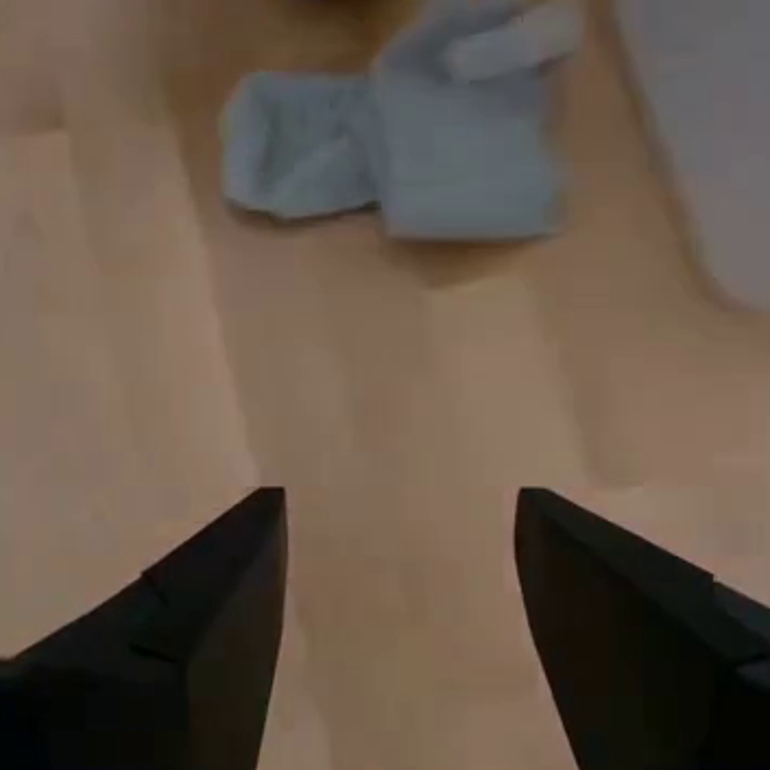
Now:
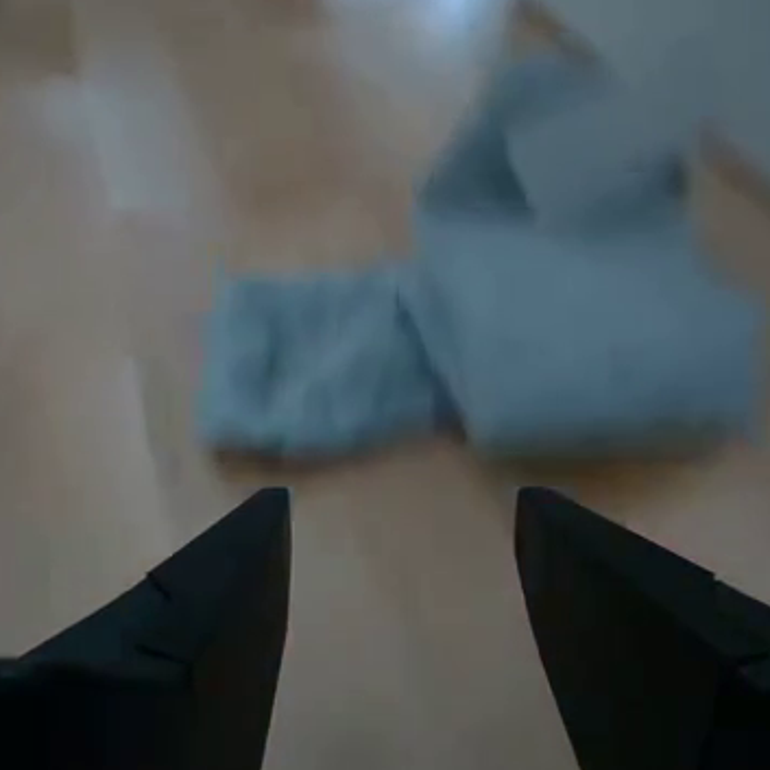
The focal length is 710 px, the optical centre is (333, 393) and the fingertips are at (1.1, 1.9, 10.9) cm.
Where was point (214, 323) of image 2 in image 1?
[232, 111]
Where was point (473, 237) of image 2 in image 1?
[415, 92]
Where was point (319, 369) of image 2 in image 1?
[303, 170]
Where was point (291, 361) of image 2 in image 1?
[283, 150]
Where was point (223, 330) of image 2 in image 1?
[238, 122]
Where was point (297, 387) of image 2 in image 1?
[289, 180]
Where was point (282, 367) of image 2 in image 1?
[277, 154]
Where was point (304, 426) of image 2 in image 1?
[291, 206]
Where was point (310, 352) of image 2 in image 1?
[297, 148]
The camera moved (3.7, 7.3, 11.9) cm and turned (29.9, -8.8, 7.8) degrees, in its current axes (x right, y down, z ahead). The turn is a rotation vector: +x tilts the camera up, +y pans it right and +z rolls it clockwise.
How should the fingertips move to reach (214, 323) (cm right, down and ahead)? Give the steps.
Same point in image 1: (232, 111)
Lens distortion: small
Corrected for the turn = (232, 111) rotated by (-29.9, 8.8, -7.8) degrees = (336, 504)
Shift in y = 504 - 323 = 181 px
Pixels from centre = 504 - 393 = 111 px
Depth = (focal length · move down - pixels from centre · move ahead) / shift = (710 · 7.3 - 111 · 11.9) / 181 = (5183 - 1320.9) / 181 = 3862.1 / 181 = 21.3 cm
Right of the camera = (x - centre x) · depth / focal length = (214 - 333) · 21.3 / 710 = -3.6 cm
Down from the camera = (y - centre y) · depth / focal length = (323 - 393) · 21.3 / 710 = -2.1 cm
Offset = (right, down, depth) - fingertips = (-3.6, -2.1, 21.3) - (1.1, 1.9, 10.9) = (-4.7, -4.0, 10.4) cm
Would the fingertips close on that exact spot? no
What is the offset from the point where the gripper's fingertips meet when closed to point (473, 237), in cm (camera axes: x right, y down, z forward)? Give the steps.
Same point in image 1: (415, 92)
Lens distortion: small
Corrected for the turn = (415, 92) rotated by (-29.9, 8.8, -7.8) degrees = (504, 461)
Shift in y = 461 - 237 = 224 px
Pixels from centre = 461 - 393 = 68 px
Depth = (focal length · move down - pixels from centre · move ahead) / shift = (710 · 7.3 - 68 · 11.9) / 224 = (5183 - 809.2) / 224 = 4373.8 / 224 = 19.5 cm
Right of the camera = (x - centre x) · depth / focal length = (473 - 333) · 19.5 / 710 = 3.8 cm
Down from the camera = (y - centre y) · depth / focal length = (237 - 393) · 19.5 / 710 = -4.3 cm
Offset = (right, down, depth) - fingertips = (3.8, -4.3, 19.5) - (1.1, 1.9, 10.9) = (2.7, -6.2, 8.6) cm
Would the fingertips close on that exact spot? no
